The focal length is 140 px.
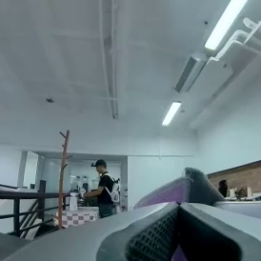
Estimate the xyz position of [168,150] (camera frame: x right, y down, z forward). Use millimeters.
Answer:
(1253, 706, 4769)

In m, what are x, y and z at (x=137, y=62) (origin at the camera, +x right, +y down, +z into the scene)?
(0.096, -1.432, 2.926)

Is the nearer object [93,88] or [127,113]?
[93,88]

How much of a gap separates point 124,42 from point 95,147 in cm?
321.0

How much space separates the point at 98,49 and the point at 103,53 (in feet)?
1.124

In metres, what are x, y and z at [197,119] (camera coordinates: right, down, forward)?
(2.144, -0.370, 4.304)

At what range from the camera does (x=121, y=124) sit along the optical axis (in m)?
4.936

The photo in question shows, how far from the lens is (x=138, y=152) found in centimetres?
471.0

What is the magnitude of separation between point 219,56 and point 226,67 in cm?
29.8

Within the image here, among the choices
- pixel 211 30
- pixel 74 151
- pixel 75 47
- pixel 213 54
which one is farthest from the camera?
pixel 74 151

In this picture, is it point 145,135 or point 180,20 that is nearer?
point 180,20

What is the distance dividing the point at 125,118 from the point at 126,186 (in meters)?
2.213

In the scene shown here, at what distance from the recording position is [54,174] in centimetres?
539.5

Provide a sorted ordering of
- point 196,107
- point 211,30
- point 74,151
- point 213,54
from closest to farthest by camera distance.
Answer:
point 211,30 → point 213,54 → point 196,107 → point 74,151

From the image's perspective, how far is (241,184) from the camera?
2.677 metres

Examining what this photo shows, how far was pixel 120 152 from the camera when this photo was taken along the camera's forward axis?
4.665 m

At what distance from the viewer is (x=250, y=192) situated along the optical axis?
1940 millimetres

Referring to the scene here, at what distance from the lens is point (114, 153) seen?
15.261 feet

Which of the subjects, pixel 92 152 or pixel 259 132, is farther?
pixel 92 152

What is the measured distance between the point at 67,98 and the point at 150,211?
15.832 ft

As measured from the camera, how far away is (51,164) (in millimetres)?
5511

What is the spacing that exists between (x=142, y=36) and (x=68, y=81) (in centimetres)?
227.2

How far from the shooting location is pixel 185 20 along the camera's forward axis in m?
1.894
